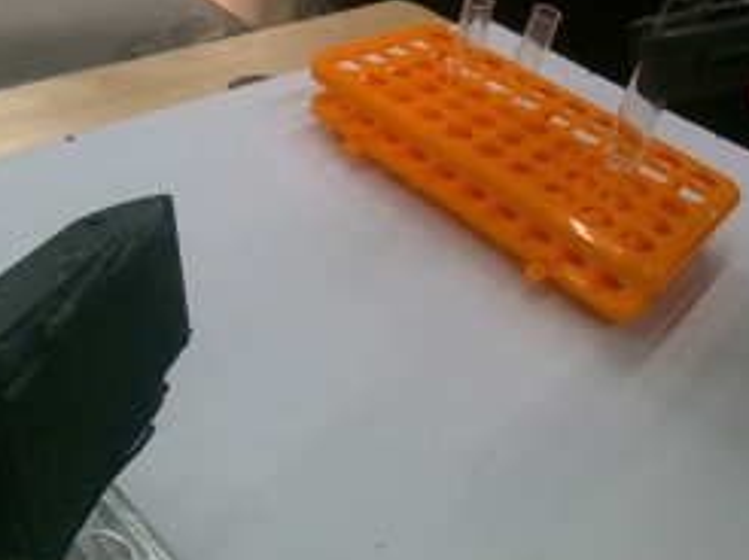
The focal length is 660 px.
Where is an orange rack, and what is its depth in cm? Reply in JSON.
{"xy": [485, 138], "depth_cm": 36.5}
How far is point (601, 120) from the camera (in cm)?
41.2
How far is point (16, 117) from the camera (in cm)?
41.5
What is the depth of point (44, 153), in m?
0.361
